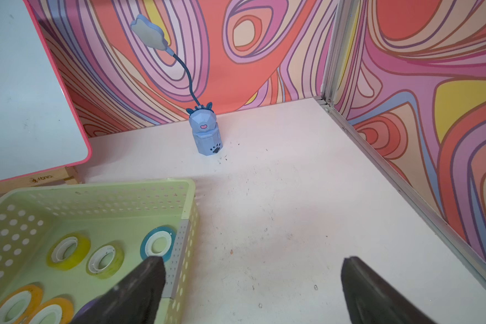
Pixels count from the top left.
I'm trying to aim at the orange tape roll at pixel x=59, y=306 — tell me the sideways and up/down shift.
27 centimetres to the left, 19 centimetres down
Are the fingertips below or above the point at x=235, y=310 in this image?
above
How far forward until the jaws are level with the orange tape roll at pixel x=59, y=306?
8 centimetres
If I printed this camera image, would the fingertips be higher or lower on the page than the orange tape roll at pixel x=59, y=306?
higher
